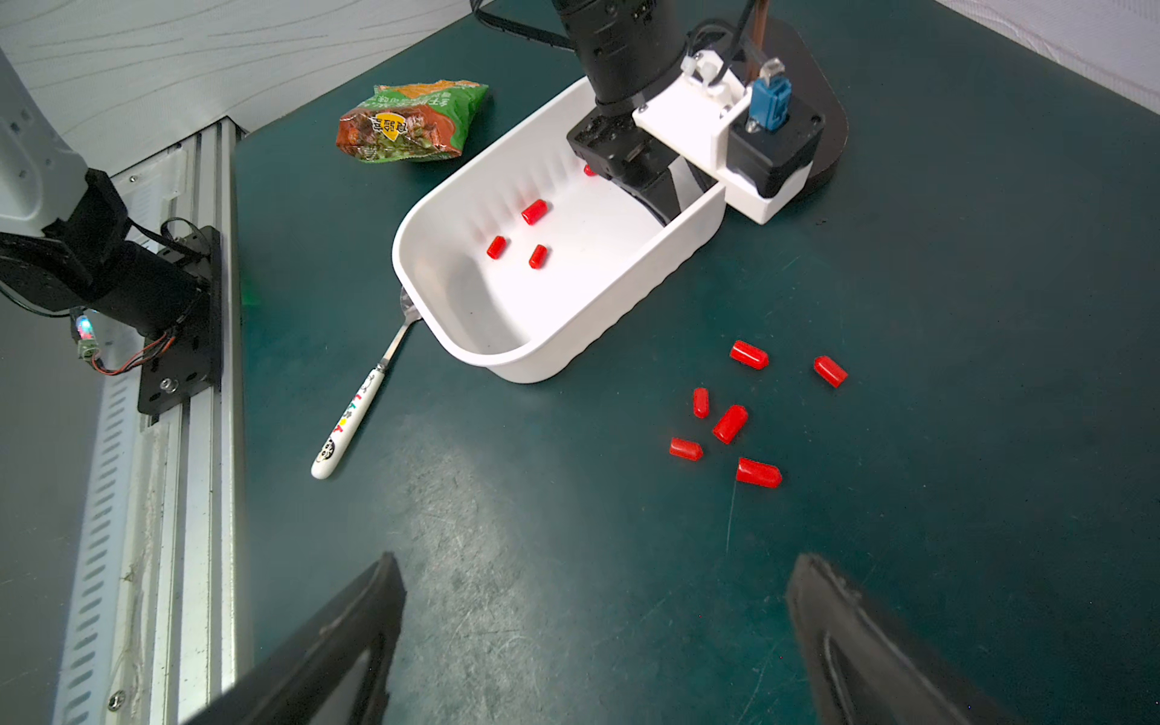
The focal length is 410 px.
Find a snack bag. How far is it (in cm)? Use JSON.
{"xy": [415, 119], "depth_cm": 37.7}
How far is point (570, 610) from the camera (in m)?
0.241
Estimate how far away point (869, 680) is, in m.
0.071
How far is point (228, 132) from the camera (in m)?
0.545
